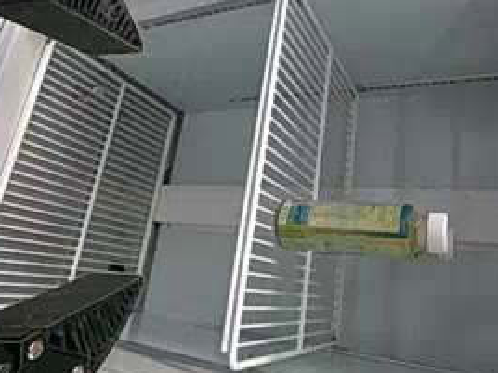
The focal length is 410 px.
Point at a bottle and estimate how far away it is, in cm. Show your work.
Location: (320, 227)
Edge pixels: (275, 225), (448, 233)
Apparent span = sqrt((448 - 275)**2 + (233 - 225)**2) = 173 px
Physical span ~ 18.1 cm
Distance = focal length * physical span / apparent span = 410 * 18.1 / 173 = 42.9 cm
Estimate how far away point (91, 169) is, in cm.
77.6
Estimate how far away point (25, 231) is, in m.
0.671
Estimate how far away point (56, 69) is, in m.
0.708
